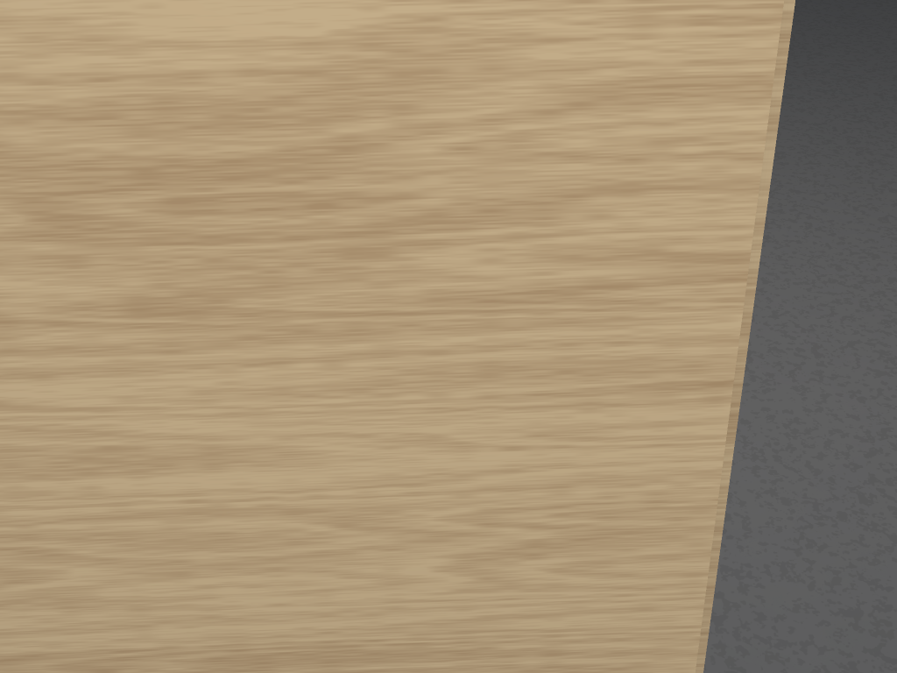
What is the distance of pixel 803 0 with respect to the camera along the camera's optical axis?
2.498 metres

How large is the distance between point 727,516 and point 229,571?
0.613 m

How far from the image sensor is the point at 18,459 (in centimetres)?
57.6

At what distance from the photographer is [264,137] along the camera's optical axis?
1.638 ft

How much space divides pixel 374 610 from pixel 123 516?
136 mm

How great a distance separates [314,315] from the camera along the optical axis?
543mm

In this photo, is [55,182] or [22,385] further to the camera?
[22,385]

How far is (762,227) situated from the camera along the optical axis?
535mm

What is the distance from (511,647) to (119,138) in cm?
33.4

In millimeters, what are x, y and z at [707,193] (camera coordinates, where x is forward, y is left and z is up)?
(521, -110, 61)

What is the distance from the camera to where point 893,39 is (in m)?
2.275

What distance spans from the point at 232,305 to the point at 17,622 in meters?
0.222

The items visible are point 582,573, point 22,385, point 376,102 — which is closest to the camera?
point 376,102

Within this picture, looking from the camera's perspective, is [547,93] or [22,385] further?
[22,385]

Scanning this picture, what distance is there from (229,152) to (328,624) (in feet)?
0.865

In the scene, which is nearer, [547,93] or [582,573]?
[547,93]

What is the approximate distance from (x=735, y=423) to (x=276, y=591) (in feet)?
0.800

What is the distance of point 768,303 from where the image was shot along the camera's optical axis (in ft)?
4.725

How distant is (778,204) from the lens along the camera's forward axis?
1.671m

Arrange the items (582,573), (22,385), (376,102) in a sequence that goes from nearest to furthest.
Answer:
(376,102) < (22,385) < (582,573)

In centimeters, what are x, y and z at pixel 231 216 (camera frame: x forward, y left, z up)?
(51.7, 9.1, 5.0)

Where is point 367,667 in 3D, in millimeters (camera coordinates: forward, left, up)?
(656, 43, -176)

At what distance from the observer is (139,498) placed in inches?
23.26
